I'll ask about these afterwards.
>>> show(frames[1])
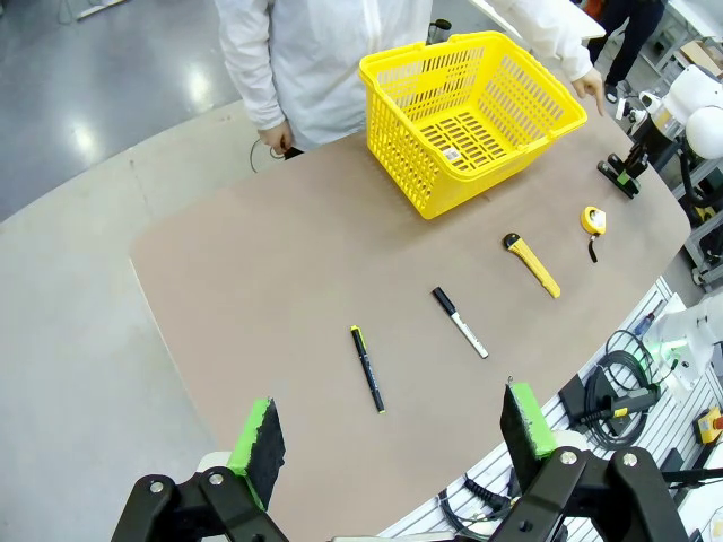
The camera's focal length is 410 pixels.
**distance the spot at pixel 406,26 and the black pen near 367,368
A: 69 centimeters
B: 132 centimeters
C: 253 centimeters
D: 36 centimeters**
A

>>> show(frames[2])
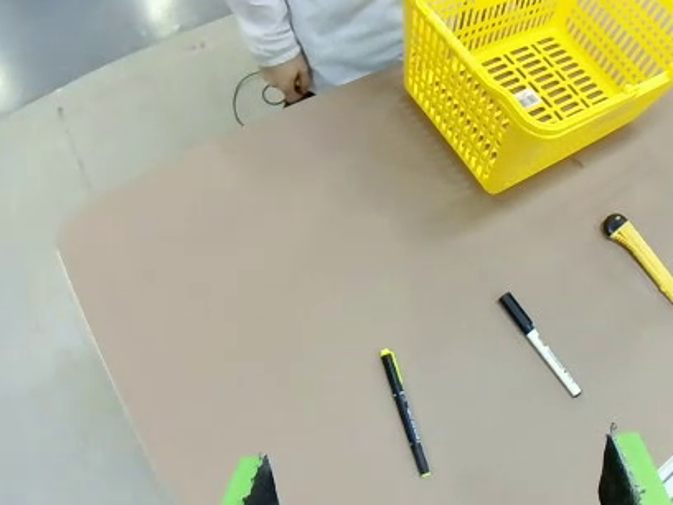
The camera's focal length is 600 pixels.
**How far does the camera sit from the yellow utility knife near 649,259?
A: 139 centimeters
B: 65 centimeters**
B

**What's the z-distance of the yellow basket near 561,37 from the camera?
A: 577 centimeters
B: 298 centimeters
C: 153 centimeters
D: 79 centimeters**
D

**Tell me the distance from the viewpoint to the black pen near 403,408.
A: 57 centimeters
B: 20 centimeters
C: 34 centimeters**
A

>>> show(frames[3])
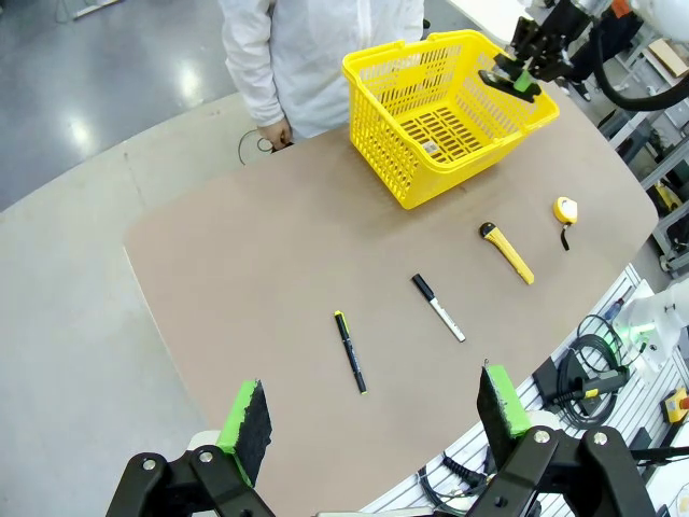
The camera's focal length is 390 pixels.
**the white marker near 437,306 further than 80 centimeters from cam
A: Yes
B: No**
B

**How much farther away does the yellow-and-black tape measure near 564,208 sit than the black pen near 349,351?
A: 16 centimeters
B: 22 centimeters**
A

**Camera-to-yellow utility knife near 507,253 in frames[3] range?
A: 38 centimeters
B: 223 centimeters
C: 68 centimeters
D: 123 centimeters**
C

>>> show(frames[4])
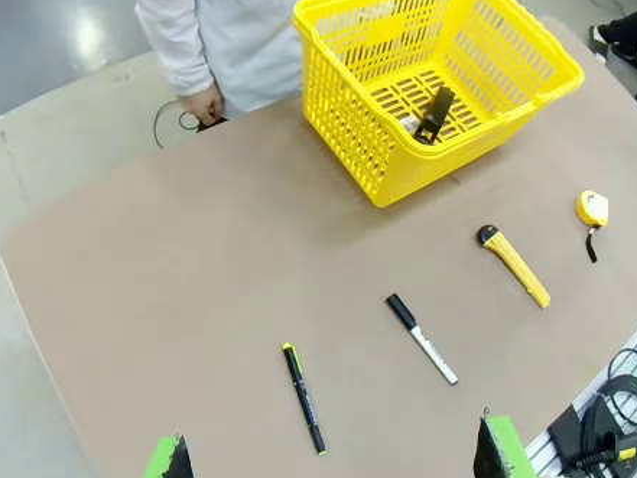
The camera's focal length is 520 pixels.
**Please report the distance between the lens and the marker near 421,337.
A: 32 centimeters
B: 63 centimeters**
B

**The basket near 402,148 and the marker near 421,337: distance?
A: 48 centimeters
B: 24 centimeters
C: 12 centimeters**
B

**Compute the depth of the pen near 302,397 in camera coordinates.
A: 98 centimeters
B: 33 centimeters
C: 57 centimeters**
C

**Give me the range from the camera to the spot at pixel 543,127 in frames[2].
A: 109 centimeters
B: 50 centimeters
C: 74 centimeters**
B

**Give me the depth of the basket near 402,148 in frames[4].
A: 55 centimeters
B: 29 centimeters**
A

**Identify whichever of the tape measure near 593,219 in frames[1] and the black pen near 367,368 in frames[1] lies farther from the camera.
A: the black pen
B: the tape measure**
B

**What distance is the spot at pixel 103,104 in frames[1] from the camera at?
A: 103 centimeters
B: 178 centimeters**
B

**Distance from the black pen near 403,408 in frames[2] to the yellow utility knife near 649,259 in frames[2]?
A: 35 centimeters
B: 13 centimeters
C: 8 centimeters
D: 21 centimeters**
A

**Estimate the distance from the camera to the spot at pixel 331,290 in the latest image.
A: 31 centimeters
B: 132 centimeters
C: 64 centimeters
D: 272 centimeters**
C

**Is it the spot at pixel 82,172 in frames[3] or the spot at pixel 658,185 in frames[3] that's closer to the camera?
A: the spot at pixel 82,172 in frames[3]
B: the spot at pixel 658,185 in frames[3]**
A

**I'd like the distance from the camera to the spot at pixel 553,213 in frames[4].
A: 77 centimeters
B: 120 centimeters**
A

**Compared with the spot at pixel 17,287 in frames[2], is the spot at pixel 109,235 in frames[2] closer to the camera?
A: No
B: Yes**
B

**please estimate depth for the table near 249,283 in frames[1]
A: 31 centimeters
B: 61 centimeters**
B

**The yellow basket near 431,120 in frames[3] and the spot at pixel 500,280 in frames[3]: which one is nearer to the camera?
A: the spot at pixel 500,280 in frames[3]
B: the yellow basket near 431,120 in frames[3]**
A

